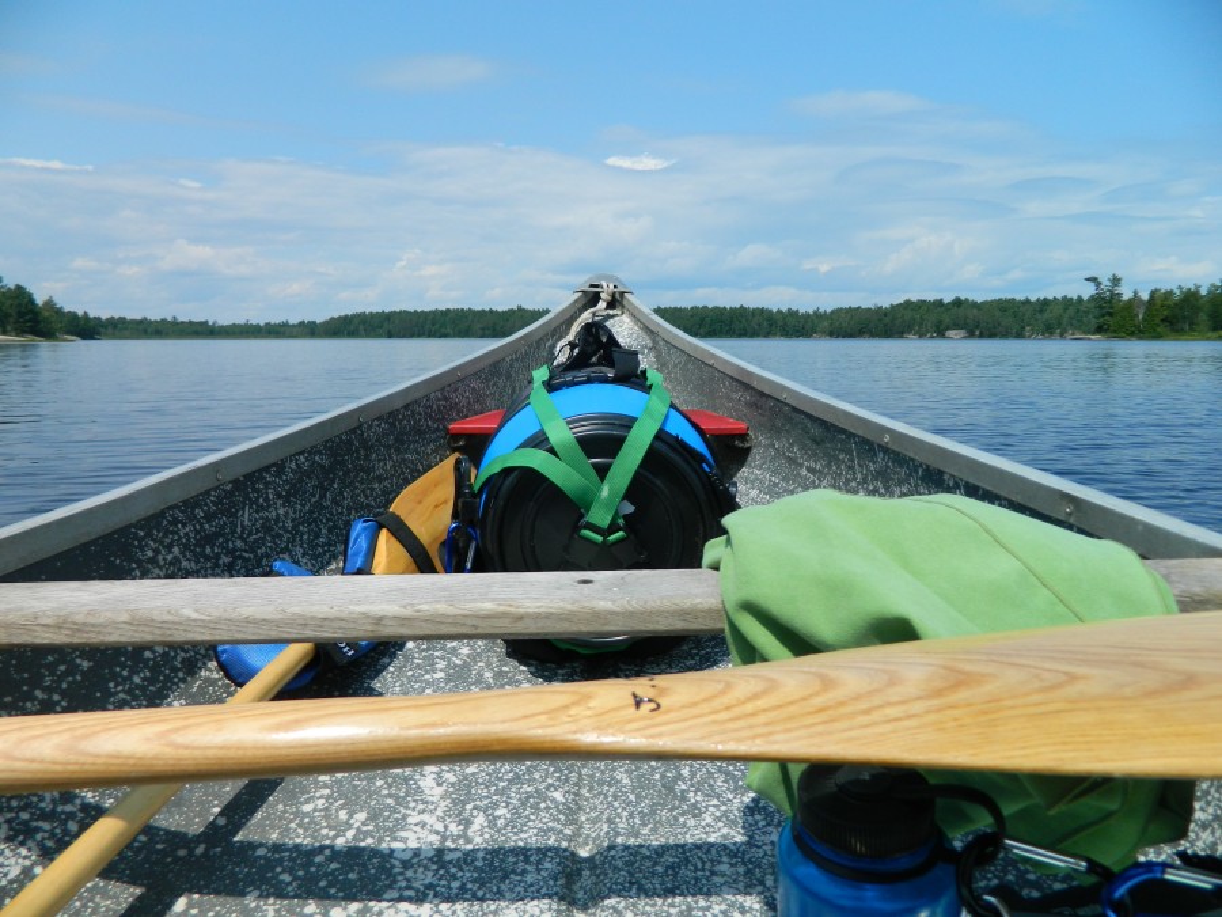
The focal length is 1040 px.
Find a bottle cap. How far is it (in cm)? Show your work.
Position in the image: (866, 810)
Edges: (799, 799), (936, 821)
Apparent size = √((936 − 799)² + (821 − 799)²) = 139 px
True size ≈ 6.6 cm
Depth = focal length × true size / apparent size = 1040 × 6.6 / 139 = 49.4 cm
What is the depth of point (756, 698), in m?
0.435
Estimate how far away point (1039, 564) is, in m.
0.527
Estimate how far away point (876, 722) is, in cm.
41.7
